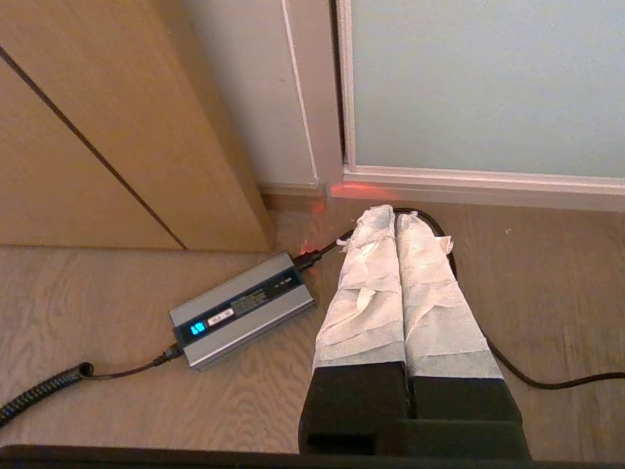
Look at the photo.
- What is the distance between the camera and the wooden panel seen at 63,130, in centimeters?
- 50.7 centimeters, roughly.
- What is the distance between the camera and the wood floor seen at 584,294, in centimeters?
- 71.3 centimeters, roughly.
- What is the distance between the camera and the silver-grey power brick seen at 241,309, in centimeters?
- 71.4 centimeters, roughly.
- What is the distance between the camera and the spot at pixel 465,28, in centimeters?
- 49.2 centimeters, roughly.
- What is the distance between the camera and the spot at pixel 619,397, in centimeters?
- 63.6 centimeters, roughly.
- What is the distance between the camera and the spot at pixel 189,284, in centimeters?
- 80.2 centimeters, roughly.
